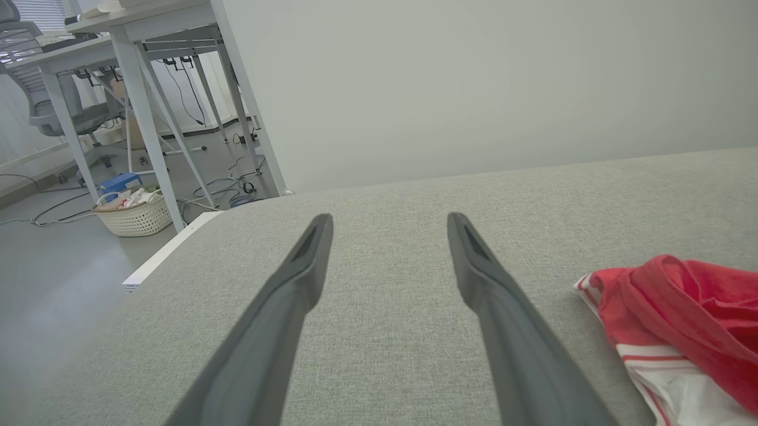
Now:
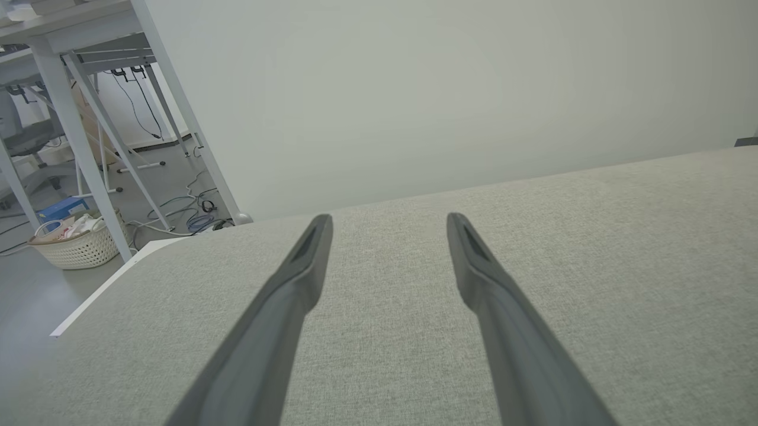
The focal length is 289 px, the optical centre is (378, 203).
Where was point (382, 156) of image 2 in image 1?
[418, 143]
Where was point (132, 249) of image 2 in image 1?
[183, 222]
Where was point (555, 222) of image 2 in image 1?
[570, 197]
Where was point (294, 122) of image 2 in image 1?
[341, 109]
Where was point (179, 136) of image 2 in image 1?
[220, 123]
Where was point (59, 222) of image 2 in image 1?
[117, 194]
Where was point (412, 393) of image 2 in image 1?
[448, 302]
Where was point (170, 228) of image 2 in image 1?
[215, 205]
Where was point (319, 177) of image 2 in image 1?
[359, 160]
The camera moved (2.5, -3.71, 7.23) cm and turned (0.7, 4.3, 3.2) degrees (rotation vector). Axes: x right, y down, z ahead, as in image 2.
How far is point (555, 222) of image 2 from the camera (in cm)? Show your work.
In image 1: (570, 197)
Lens distortion: small
Corrected for the turn = (570, 197) rotated by (-0.7, -4.3, -3.2) degrees = (540, 191)
Shift in y = 191 - 222 = -31 px
Pixels from centre = 191 - 203 = -12 px
Depth = (focal length * move down - pixels from centre * move ahead) / shift = (289 * (-3.71) - (-12) * 7.23) / (-31) = (-1072.19 - (-86.76)) / (-31) = -985.43 / (-31) = 31.8 cm
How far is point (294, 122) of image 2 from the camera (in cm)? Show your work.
In image 1: (341, 109)
Lens distortion: small
Corrected for the turn = (341, 109) rotated by (-0.7, -4.3, -3.2) degrees = (314, 115)
Shift in x = 314 - 294 = 20 px
Pixels from centre = 314 - 378 = -64 px
Depth = (focal length * move right - pixels from centre * move ahead) / shift = (289 * 2.5 - (-64) * 7.23) / 20 = (722.5 - (-462.72)) / 20 = 1185.22 / 20 = 59.3 cm
